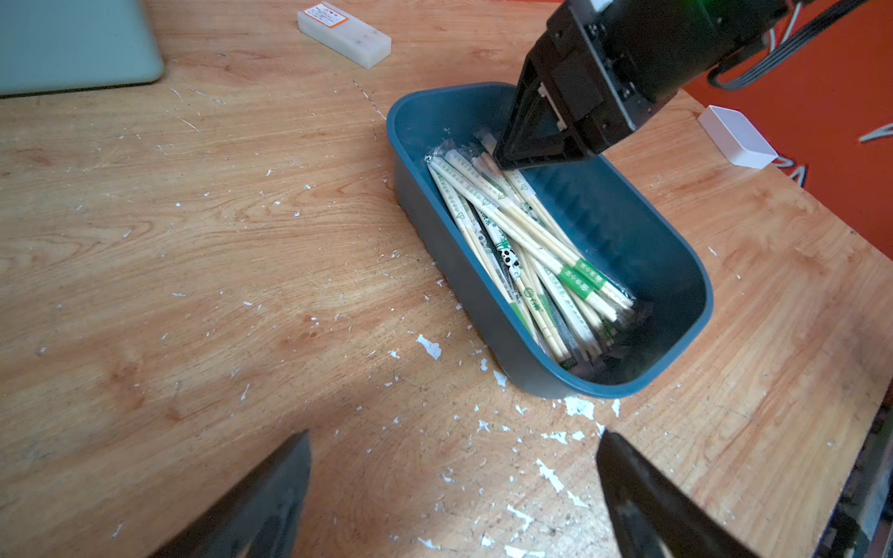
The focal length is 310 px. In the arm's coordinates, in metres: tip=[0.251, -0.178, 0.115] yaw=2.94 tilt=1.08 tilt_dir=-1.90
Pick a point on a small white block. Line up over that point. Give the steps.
Small white block: at (343, 33)
Going straight down, the gripper lands at: (411, 470)
Gap right in the image ~ -0.107 m
Gap up in the image ~ 0.397 m
Image right, in the arm's axes = (cos(yaw), sin(yaw)) = (cos(2.94), sin(2.94)) = (-0.980, 0.200)
Image up, in the arm's axes = (-sin(yaw), cos(yaw)) = (-0.200, -0.980)
Move = gap right * image right + gap up * image up = -0.107 * (-0.980, 0.200) + 0.397 * (-0.200, -0.980) = (0.025, -0.410) m
Target = tip + move = (0.251, -0.178) + (0.025, -0.410) = (0.276, -0.588) m
Length of the move = sqrt(0.025**2 + (-0.410)**2) = 0.411 m
Lined up to begin with (within 0.02 m)? 0.411 >= 0.02, so no
